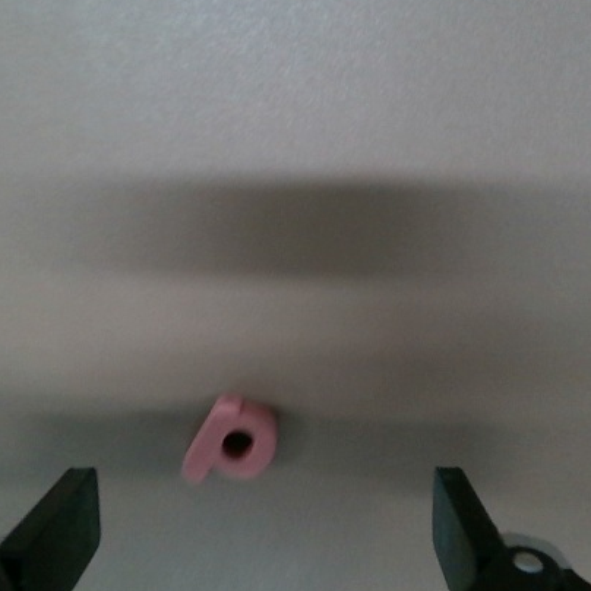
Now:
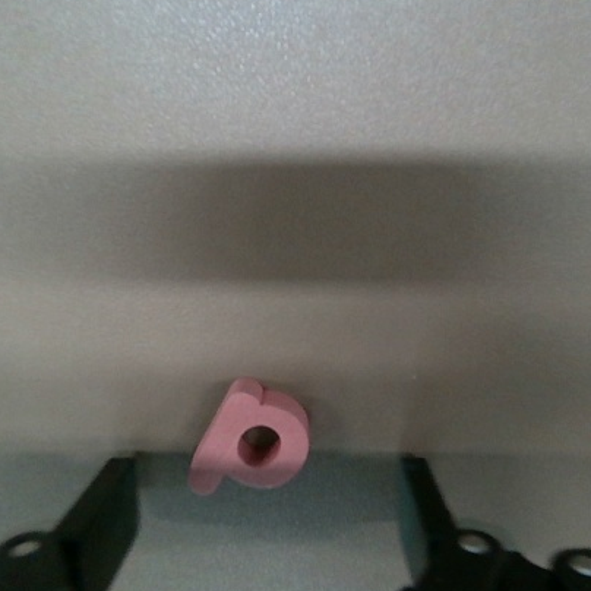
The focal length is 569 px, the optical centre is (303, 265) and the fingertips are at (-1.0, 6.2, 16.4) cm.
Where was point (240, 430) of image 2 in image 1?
[224, 433]
